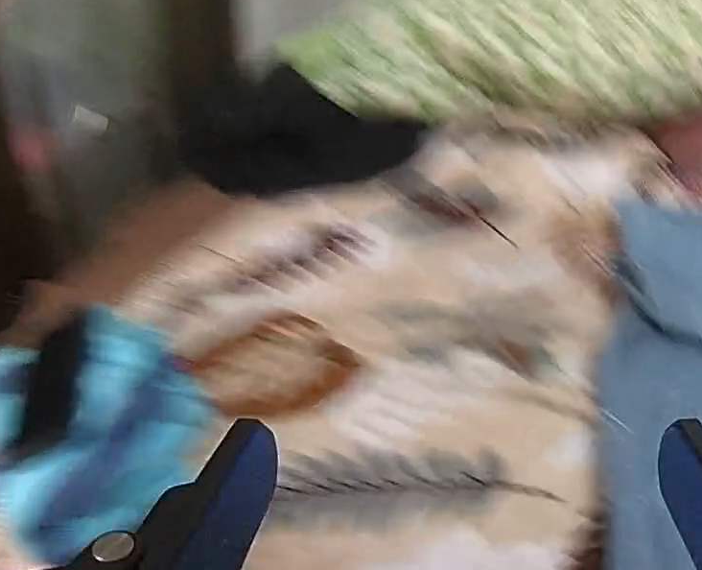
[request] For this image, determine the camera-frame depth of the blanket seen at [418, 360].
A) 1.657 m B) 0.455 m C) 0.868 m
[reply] B)
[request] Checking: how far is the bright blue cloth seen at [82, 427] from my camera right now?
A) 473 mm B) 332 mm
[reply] B)
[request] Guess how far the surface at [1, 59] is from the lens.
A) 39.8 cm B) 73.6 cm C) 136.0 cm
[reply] B)
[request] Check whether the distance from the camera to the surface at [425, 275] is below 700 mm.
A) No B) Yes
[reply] B)
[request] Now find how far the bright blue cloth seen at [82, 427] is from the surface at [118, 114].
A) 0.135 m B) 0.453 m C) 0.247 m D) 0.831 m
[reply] D)
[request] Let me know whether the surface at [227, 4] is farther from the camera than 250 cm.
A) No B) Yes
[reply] A)
